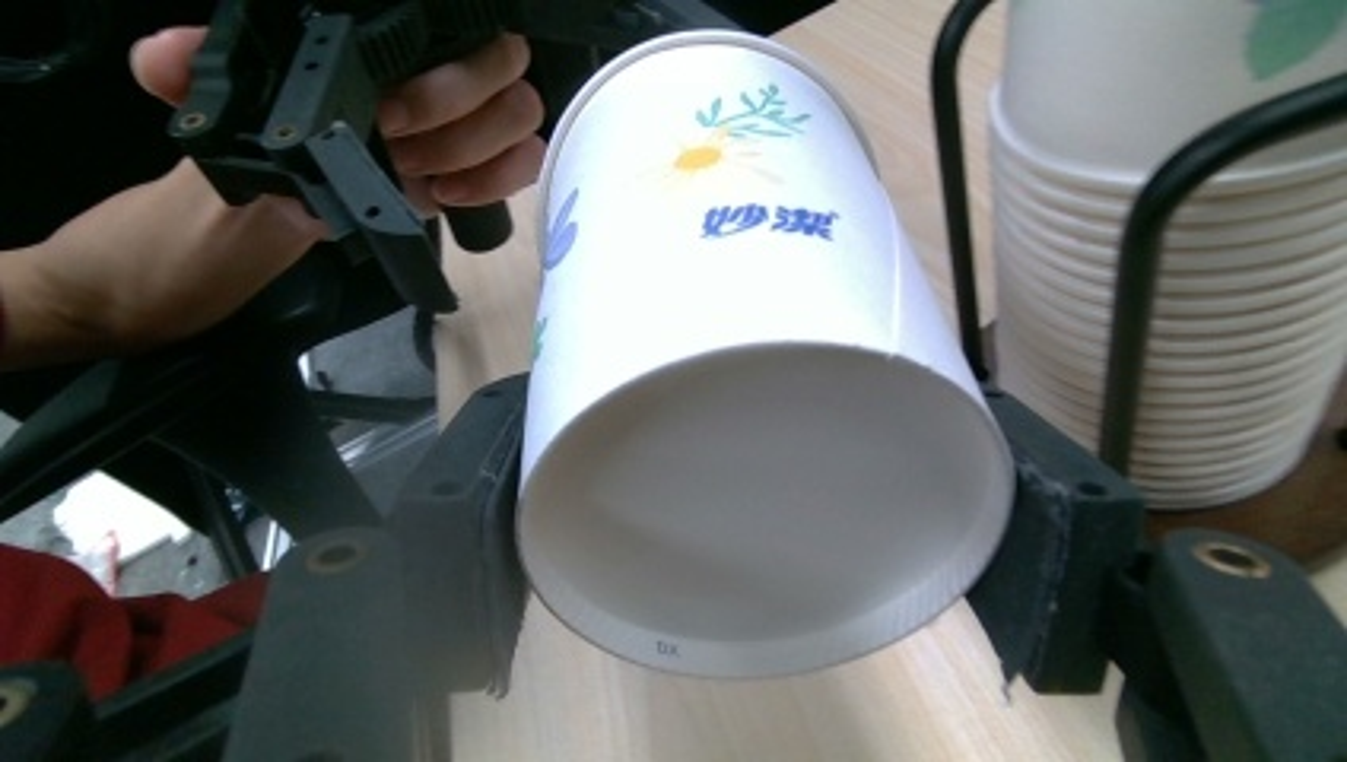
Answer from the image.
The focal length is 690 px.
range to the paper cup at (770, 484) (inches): 2.5
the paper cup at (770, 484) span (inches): 3.3
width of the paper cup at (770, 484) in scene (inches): 1.6
